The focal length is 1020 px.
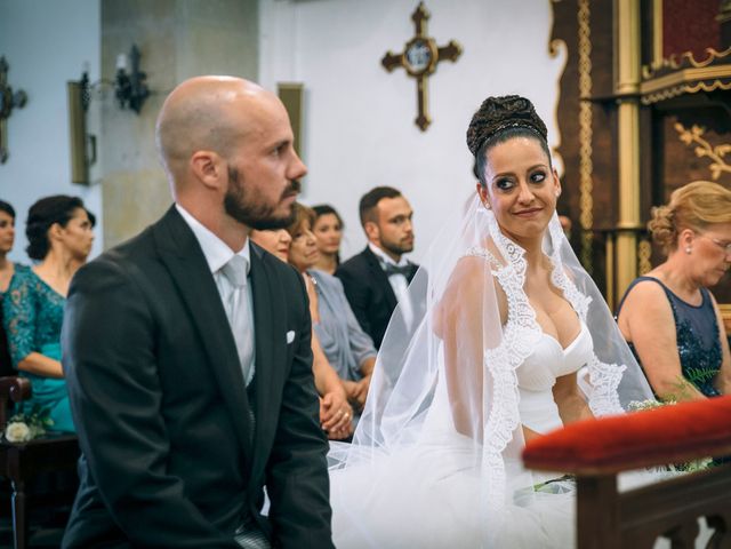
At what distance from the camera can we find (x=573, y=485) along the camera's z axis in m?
3.02

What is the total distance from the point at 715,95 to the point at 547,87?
57.5 inches

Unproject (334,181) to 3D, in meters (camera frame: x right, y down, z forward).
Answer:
(-0.27, -0.79, 8.65)

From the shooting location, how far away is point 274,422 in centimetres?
220

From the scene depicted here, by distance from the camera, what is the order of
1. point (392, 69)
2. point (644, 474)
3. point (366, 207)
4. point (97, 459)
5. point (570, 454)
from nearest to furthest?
1. point (570, 454)
2. point (97, 459)
3. point (644, 474)
4. point (366, 207)
5. point (392, 69)

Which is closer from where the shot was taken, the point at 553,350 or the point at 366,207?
the point at 553,350

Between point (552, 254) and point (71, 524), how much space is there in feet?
6.62

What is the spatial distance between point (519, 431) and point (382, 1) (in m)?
6.00

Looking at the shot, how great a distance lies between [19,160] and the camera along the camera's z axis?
994cm

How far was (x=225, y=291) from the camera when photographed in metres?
2.22

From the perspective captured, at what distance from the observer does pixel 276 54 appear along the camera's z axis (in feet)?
28.8

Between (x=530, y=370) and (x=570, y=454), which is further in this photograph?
(x=530, y=370)

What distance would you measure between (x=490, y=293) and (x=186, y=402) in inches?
52.2

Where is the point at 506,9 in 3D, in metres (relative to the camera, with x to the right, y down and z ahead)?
(1.07, -2.01, 7.73)

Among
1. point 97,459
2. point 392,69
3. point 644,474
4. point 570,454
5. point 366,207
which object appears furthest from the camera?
point 392,69

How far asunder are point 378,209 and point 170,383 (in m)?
4.97

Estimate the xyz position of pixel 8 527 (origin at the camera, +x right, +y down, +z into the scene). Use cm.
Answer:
(-206, 146, 586)

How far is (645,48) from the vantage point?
6.94 metres

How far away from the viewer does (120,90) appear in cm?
812

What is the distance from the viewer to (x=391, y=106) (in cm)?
838

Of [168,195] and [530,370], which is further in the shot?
[168,195]

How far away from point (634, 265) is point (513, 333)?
403 cm

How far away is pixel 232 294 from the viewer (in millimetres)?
2236
